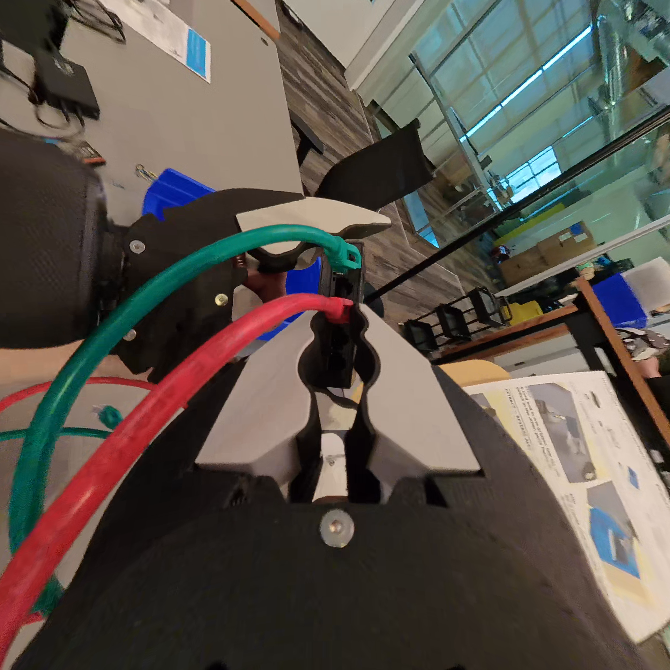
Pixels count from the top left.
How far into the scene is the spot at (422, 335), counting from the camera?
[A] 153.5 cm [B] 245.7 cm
[B] 245.7 cm
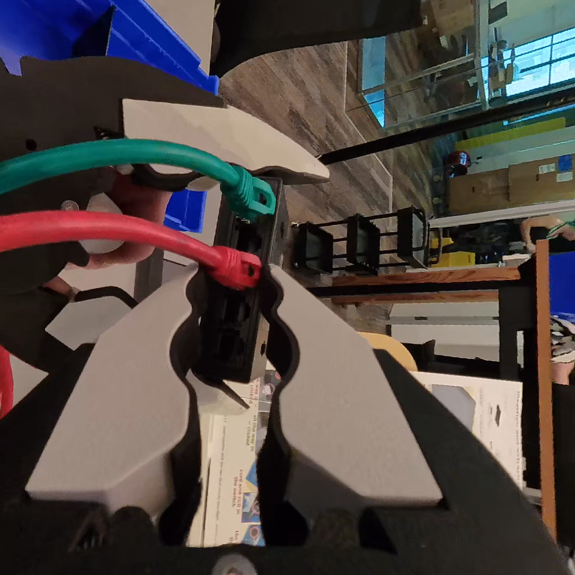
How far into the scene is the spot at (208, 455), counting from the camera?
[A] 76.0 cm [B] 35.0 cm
[B] 35.0 cm
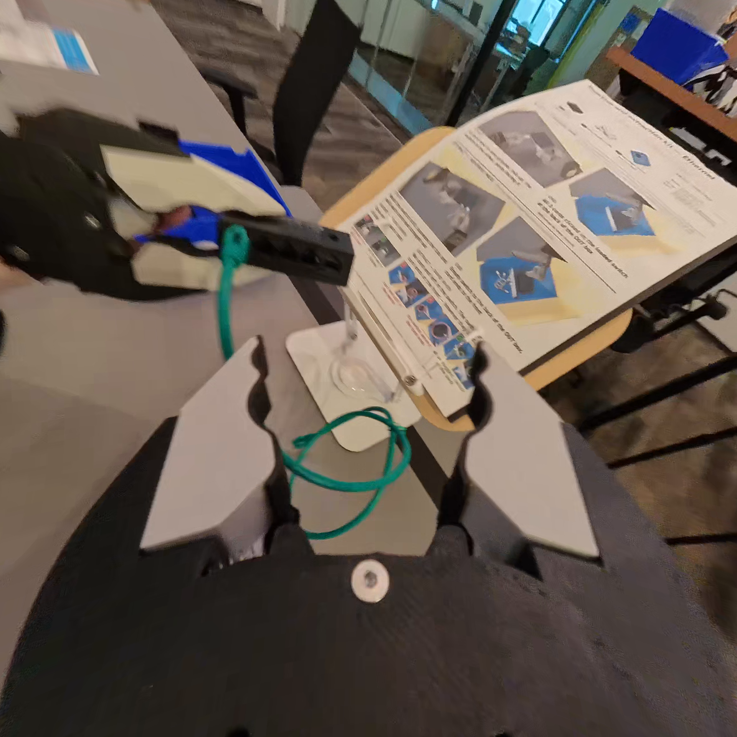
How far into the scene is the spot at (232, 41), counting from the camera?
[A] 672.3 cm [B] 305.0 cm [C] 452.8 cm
[B] 305.0 cm
